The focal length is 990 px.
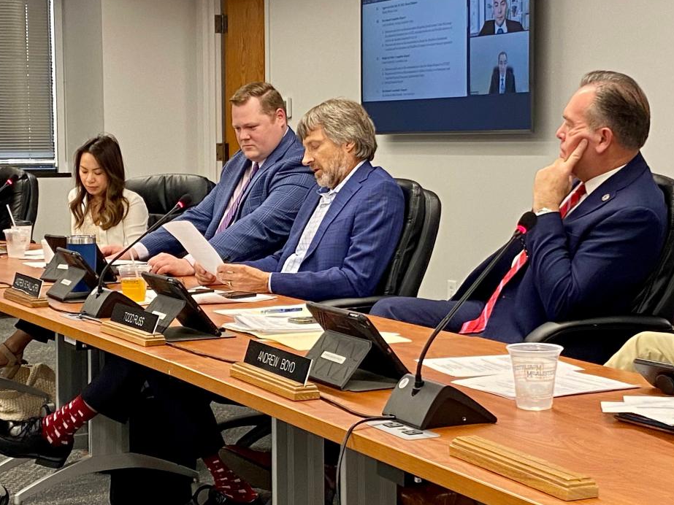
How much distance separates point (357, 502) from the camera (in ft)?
4.90

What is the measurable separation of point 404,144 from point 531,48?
1.03 m

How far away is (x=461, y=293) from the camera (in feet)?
9.50

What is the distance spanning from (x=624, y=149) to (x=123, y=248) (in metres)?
2.12

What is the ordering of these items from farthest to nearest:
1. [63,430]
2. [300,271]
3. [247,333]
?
[300,271]
[63,430]
[247,333]

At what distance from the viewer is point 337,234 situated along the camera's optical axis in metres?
2.97

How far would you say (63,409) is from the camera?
2575 mm

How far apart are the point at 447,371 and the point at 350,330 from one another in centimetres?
19

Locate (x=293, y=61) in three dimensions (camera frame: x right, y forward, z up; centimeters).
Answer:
(-25, 585, 113)

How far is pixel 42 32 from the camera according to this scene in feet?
21.9

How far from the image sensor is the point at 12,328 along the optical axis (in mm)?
5789

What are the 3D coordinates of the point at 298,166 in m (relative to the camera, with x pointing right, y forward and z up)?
(-0.14, 3.54, 0.31)

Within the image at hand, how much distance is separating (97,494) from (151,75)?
418 centimetres

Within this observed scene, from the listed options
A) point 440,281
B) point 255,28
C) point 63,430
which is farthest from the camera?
point 255,28

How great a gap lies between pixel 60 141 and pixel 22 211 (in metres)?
1.99

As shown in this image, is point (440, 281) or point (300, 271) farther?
point (440, 281)

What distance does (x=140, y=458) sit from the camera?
265 cm

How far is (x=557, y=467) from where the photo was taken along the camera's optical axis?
3.63ft

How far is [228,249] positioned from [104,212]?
0.99 metres

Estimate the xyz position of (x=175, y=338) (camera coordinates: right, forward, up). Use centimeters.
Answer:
(-33, 203, -18)

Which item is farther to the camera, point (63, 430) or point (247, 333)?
point (63, 430)

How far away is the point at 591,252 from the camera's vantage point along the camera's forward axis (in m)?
2.33

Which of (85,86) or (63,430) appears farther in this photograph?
(85,86)
